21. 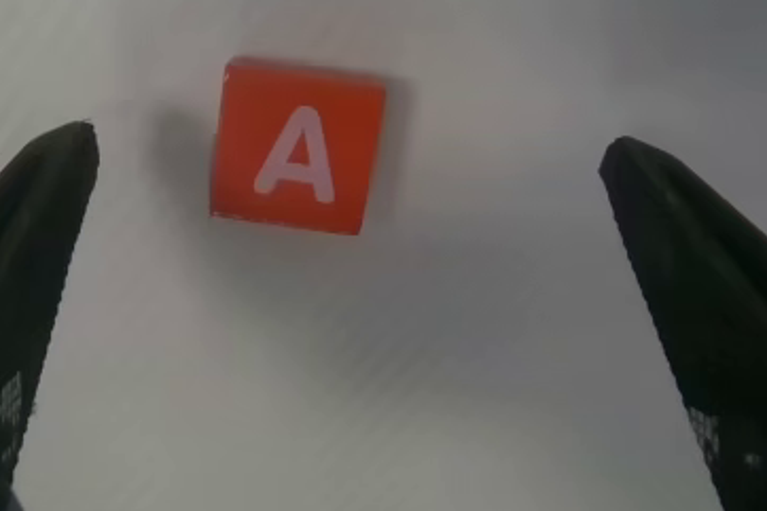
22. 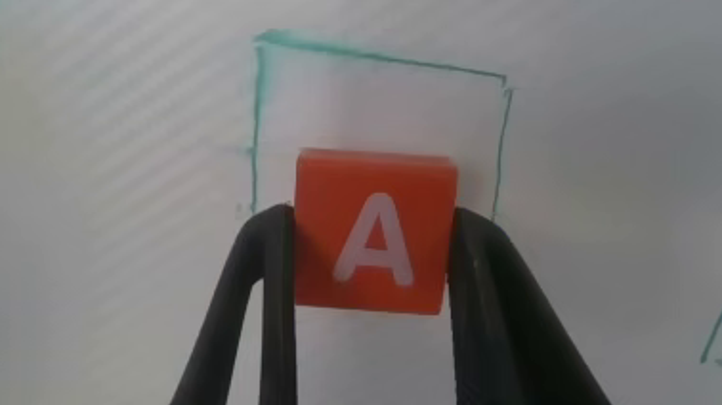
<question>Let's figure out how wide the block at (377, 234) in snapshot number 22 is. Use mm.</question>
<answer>Approx. 28 millimetres</answer>
